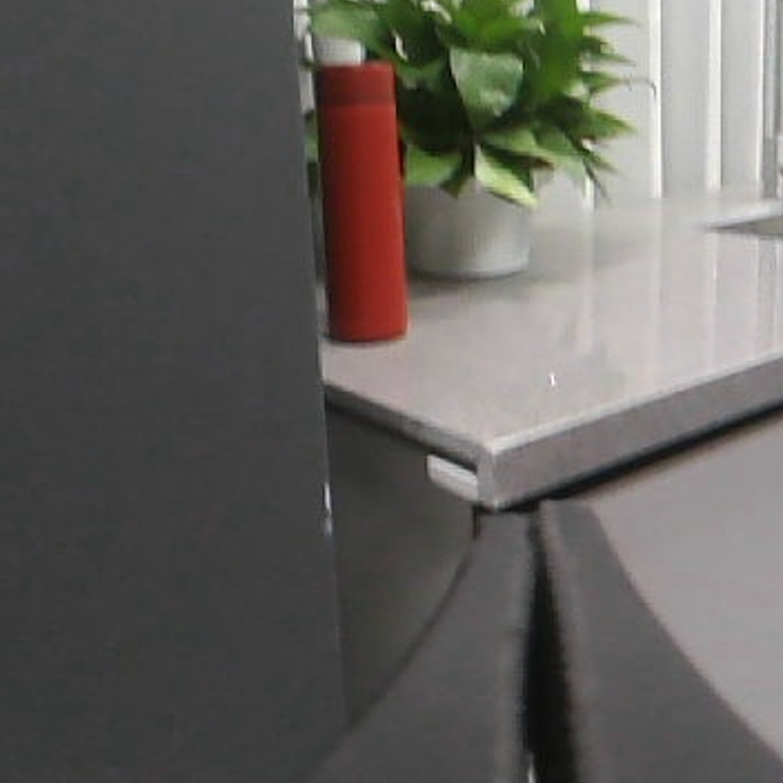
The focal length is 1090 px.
How long is the red bottle in reality? No need to be exact.
Answer:
approx. 24 centimetres
how far away is the potted plant from the camera in this shot
No need to be exact.
Answer:
approx. 104 centimetres
Judging from the image, how far is the red bottle located at x=363, y=196 from the potted plant located at x=466, y=83? No need to be exact.
Answer:
approx. 19 centimetres
What's the actual width across the red bottle? No need to be exact.
Answer:
approx. 7 centimetres
Find the depth of the red bottle. No need to be exact.
Answer:
approx. 91 centimetres
